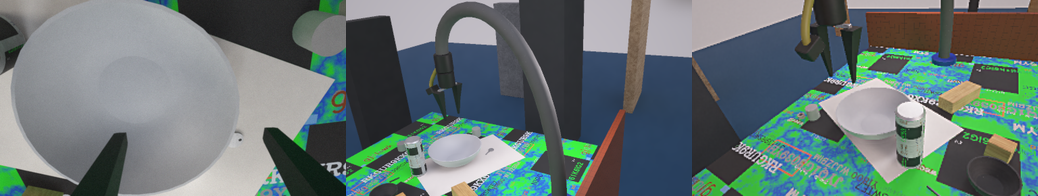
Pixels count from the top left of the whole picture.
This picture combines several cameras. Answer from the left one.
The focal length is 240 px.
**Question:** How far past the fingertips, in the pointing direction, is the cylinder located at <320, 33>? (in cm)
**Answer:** 11.5

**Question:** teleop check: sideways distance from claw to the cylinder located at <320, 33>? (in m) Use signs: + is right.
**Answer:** +0.118

